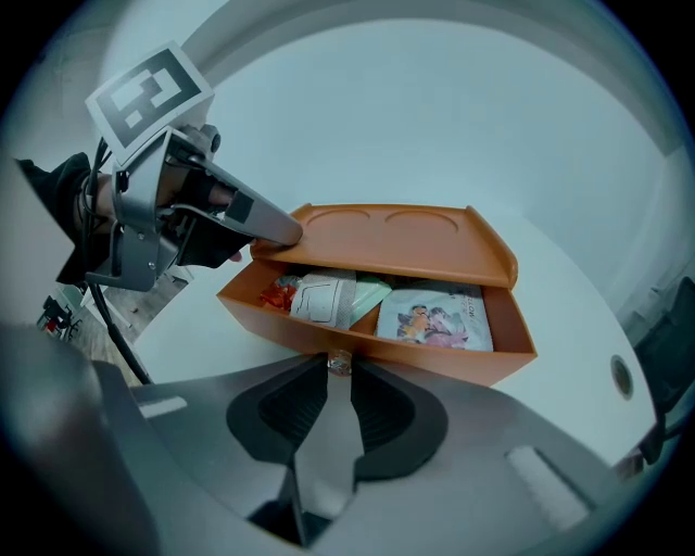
the spot at (x=367, y=143) vs the spot at (x=476, y=315) depth delta: 11.4 inches.
depth to the small round knob at pixel (x=339, y=366): 4.2 inches.
the spot at (x=404, y=153) depth value: 15.4 inches.
